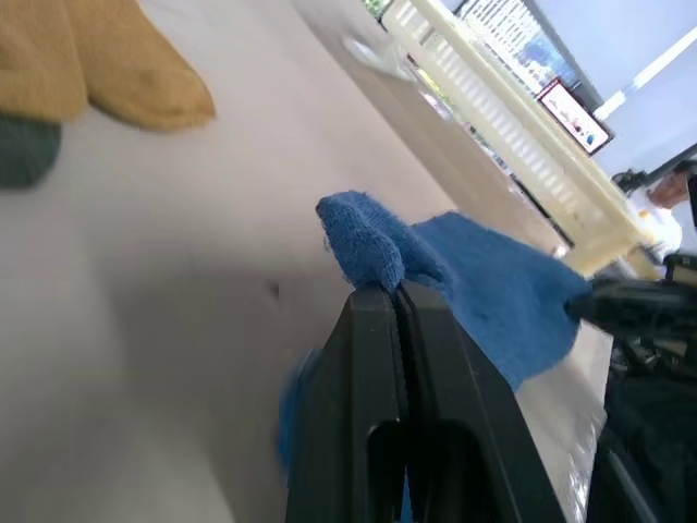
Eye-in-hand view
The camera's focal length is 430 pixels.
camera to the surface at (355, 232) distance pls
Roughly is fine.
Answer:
105 mm
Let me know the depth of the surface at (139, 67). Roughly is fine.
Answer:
190 mm
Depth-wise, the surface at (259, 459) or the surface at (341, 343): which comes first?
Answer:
The surface at (341, 343)
